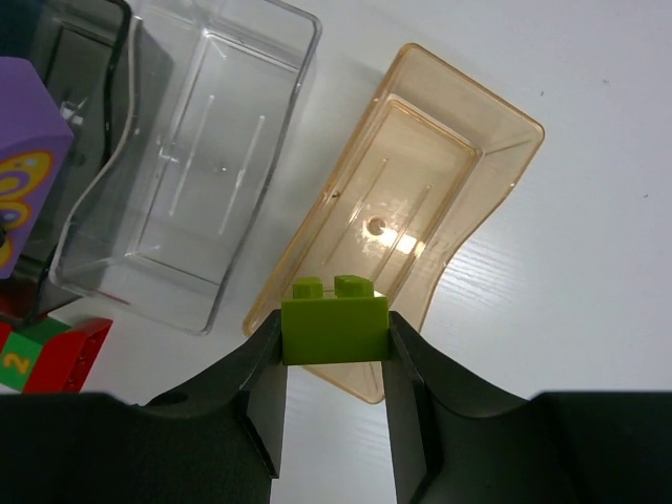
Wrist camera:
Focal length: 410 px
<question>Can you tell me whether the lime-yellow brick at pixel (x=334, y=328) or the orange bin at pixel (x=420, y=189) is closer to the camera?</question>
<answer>The lime-yellow brick</answer>
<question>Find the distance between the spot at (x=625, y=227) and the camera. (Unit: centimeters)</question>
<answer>About 27.0 centimeters</answer>
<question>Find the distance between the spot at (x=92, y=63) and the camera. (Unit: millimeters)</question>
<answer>About 242 millimeters</answer>
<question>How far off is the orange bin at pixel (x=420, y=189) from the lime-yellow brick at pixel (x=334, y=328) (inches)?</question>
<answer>About 6.3 inches</answer>
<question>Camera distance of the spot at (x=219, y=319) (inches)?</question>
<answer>About 10.4 inches</answer>
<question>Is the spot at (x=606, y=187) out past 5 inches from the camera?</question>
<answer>Yes</answer>
